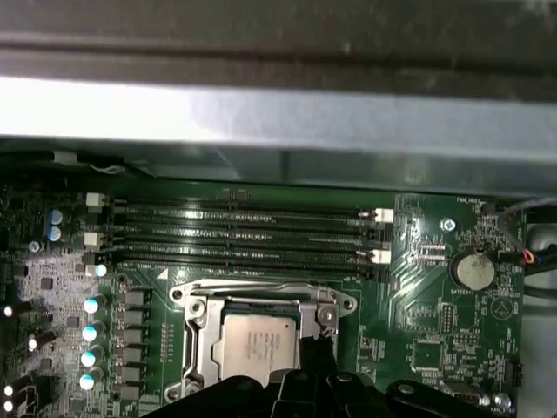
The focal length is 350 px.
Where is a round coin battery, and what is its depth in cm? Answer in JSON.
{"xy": [473, 270], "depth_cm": 18.2}
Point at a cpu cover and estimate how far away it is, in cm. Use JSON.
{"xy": [200, 334], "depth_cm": 18.5}
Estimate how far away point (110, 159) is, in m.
0.164
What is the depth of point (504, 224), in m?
0.174
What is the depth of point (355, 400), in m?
0.093
